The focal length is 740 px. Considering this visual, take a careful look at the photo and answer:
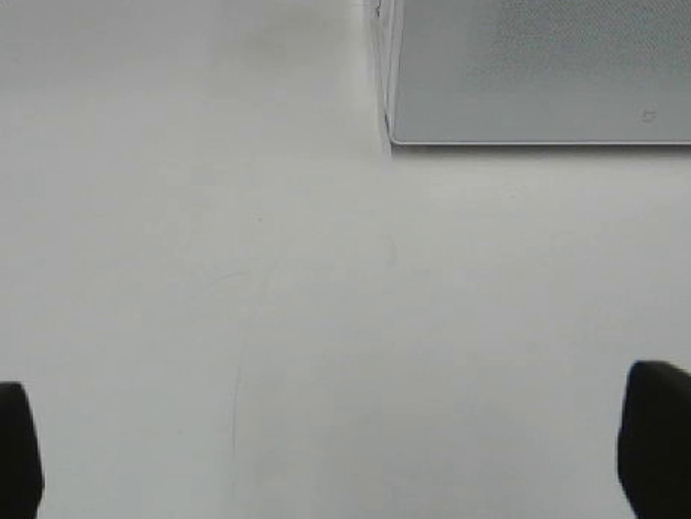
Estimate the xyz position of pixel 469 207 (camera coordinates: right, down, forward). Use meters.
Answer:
(0.088, -0.037, 0.528)

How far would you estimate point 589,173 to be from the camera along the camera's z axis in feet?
1.814

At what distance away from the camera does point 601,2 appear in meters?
0.478

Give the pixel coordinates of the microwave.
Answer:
(604, 39)

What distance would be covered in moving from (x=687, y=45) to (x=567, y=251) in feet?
0.516

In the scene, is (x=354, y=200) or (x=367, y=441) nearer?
(x=367, y=441)

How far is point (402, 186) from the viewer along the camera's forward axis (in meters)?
0.546

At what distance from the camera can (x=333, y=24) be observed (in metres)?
0.707

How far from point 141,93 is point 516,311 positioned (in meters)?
0.368

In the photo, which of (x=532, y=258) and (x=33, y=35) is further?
(x=33, y=35)

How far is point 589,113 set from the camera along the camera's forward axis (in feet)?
1.770

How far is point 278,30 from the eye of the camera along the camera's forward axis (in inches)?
27.53

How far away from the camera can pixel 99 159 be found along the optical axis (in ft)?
1.863

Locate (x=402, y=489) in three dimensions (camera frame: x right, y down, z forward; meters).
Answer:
(0.029, 0.119, 0.384)

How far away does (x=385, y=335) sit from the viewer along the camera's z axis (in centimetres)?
45.2

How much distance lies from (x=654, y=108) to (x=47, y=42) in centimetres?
52.7

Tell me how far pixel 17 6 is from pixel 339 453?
0.585m
